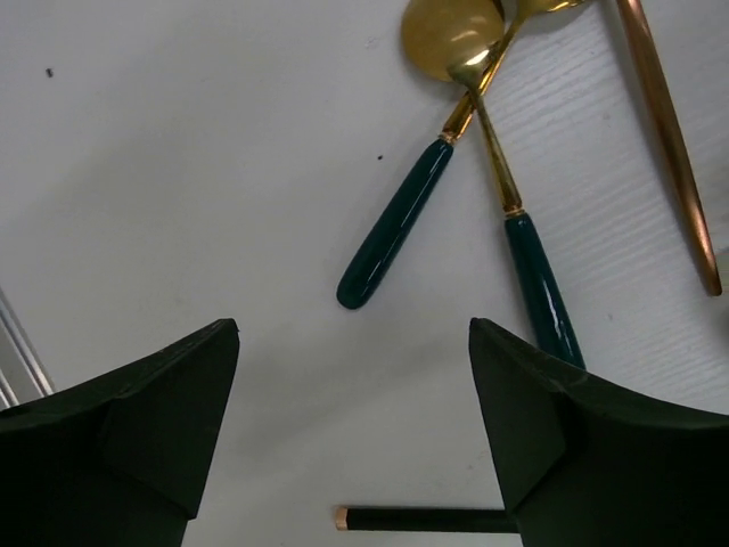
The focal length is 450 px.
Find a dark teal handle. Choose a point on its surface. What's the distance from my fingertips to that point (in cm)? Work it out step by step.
Where the fingertips would meet: pixel (350, 328), depth: about 14.9 cm
Dark teal handle: pixel (376, 255), depth: about 19.2 cm
Forward = object depth - fingertip depth = 19.2 - 14.9 = 4.3 cm
Right of the fingertips: about 1.0 cm
Down from the fingertips: about -2.7 cm
Straight-line distance = sqrt(forward^2 + right^2 + down^2) = sqrt(4.3^2 + 1.0^2 + (-2.7)^2) = 5.2 cm
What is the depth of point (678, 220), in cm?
17.1
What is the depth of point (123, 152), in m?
0.223
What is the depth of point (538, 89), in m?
0.176
